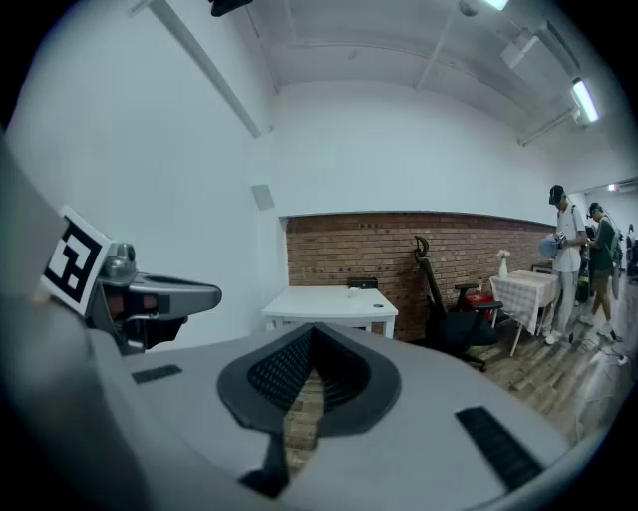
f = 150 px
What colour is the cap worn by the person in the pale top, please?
The cap is black.

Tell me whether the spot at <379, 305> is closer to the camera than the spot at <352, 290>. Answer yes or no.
Yes

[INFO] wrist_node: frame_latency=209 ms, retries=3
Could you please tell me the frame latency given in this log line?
The frame latency is 209 ms.

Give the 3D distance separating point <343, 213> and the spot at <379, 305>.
80.6 cm

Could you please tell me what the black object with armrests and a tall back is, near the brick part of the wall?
It is an office chair.

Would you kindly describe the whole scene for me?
This is a wide fisheye view of an indoor room with pale walls, a strip of brickwork and a wood-look floor. There is furniture towards the back, and people are standing on the right. Parts of the gripper fill the foreground, with a black-and-white square marker on the left.

